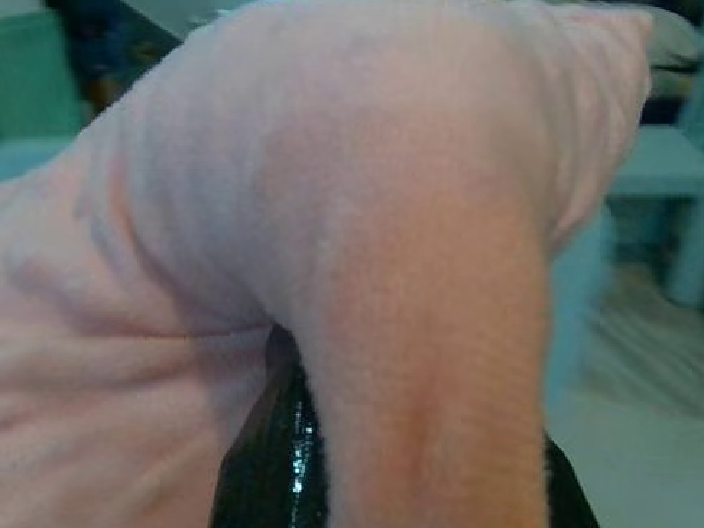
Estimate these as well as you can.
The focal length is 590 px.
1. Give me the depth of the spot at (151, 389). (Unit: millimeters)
103 mm or so.
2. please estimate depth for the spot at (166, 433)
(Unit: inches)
Depth: 4.0 in.
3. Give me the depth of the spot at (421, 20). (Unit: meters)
Roughly 0.077 m from the viewpoint.
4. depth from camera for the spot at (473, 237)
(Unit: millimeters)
It's roughly 60 mm from the lens.
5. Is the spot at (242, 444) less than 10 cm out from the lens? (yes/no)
yes
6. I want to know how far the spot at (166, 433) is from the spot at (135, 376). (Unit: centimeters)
~1.2 cm
